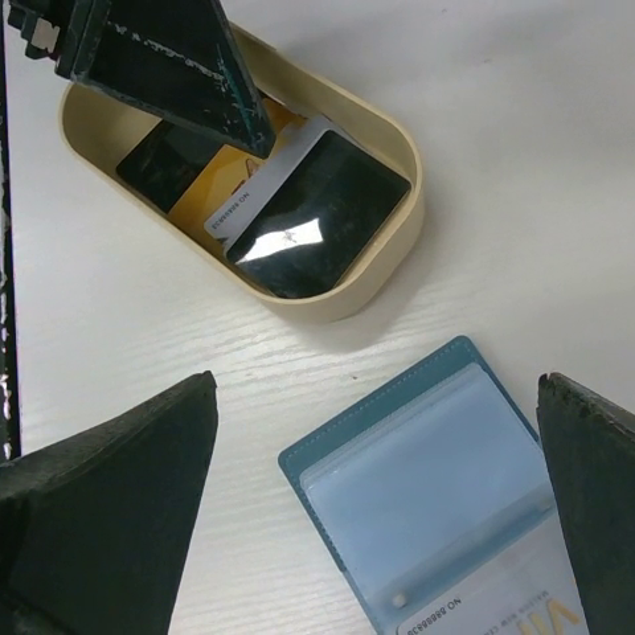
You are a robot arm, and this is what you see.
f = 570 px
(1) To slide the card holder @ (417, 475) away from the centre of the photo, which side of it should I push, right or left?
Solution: left
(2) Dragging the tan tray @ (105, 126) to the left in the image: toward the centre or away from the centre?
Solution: away from the centre
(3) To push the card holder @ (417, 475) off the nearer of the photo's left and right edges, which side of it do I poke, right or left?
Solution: left
